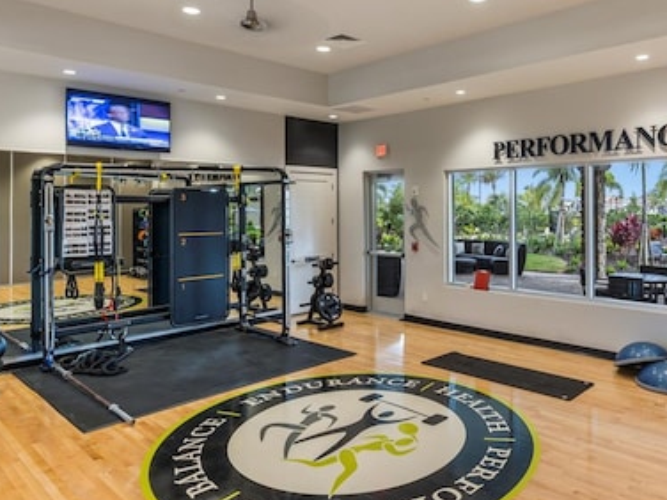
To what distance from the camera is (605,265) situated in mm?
5897

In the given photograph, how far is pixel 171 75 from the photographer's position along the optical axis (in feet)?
20.4

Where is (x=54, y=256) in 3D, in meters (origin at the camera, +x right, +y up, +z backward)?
(-2.94, -0.03, -6.32)

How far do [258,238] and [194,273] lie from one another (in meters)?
1.33

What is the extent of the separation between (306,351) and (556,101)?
13.8ft

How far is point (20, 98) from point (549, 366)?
6.39 metres

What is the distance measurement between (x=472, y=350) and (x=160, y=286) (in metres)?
4.33

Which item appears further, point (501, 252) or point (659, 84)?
point (501, 252)

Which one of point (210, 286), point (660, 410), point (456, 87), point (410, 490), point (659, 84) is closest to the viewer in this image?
point (410, 490)

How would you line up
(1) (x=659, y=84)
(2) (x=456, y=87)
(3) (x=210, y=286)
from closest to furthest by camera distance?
(1) (x=659, y=84), (2) (x=456, y=87), (3) (x=210, y=286)

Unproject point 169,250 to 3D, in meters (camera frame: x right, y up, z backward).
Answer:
(-2.07, 0.02, -7.41)

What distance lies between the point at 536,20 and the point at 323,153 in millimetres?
4423

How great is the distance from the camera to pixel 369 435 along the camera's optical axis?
409cm

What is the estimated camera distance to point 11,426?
4.69 metres

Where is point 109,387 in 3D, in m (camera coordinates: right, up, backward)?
(-2.01, -1.24, -5.45)

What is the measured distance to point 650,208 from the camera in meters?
5.47

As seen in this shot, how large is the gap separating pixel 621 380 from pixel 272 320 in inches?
171

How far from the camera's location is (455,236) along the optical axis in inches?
296

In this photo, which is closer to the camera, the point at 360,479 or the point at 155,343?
the point at 360,479

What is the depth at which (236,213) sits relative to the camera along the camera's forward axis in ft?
26.4

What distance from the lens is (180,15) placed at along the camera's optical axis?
5.48 m

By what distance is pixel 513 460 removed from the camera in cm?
360

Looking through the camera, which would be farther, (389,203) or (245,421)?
(389,203)
